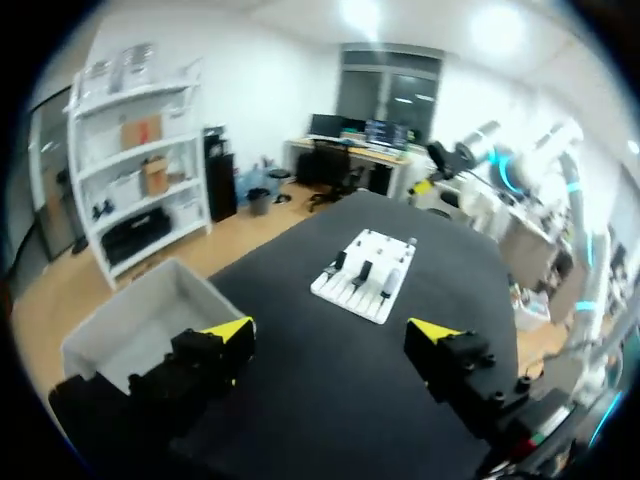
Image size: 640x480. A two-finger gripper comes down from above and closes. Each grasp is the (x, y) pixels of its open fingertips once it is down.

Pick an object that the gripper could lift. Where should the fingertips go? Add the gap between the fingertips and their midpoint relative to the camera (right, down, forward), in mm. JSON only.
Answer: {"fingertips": [[379, 282], [399, 292]], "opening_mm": 42, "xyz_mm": [114, 81, 380]}

